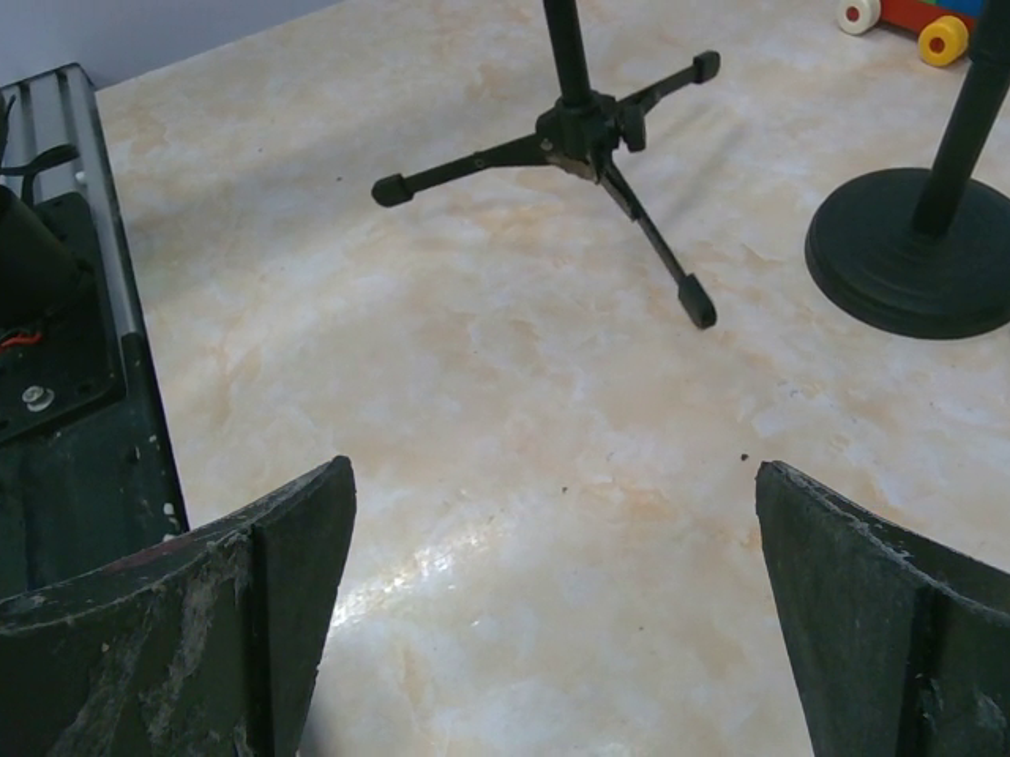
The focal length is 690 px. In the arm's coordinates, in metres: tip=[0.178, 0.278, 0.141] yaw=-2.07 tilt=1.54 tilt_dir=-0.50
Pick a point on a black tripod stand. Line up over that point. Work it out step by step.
Black tripod stand: at (589, 122)
Going straight down, the gripper lands at: (597, 659)
Gap right in the image ≈ 0.008 m
Gap up in the image ≈ 0.214 m
Image right, in the arm's axes = (cos(yaw), sin(yaw)) = (cos(-2.07), sin(-2.07)) = (-0.479, -0.878)
Image up, in the arm's axes = (-sin(yaw), cos(yaw)) = (0.878, -0.479)
Move = gap right × image right + gap up × image up = 0.008 × (-0.479, -0.878) + 0.214 × (0.878, -0.479) = (0.184, -0.110) m
Goal = tip + move = (0.178, 0.278) + (0.184, -0.110) = (0.362, 0.168) m
Distance to move = √(0.184² + (-0.110)²) = 0.214 m
Lined up before the move (within 0.02 m)? 0.214 ≥ 0.02, so no
